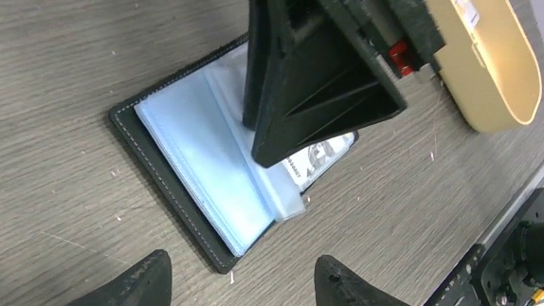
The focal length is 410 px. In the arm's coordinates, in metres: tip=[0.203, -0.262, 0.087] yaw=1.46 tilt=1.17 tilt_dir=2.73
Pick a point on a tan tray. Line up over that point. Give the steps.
Tan tray: at (498, 101)
Spot straight below the gripper: (161, 272)
Gap right in the picture ~ 0.291 m
Gap up in the picture ~ 0.157 m
Picture right, in the arm's axes = (cos(yaw), sin(yaw)) = (cos(1.46), sin(1.46)) = (0.111, 0.994)
Picture up, in the arm's axes = (-sin(yaw), cos(yaw)) = (-0.994, 0.111)
Move = gap right * picture right + gap up * picture up = 0.291 * (0.111, 0.994) + 0.157 * (-0.994, 0.111) = (-0.124, 0.307) m
Goal = tip + move = (0.203, -0.262) + (-0.124, 0.307) = (0.079, 0.045) m
Distance to move = sqrt((-0.124)**2 + 0.307**2) = 0.331 m
Lined up before the move (within 0.02 m)? 0.331 >= 0.02, so no
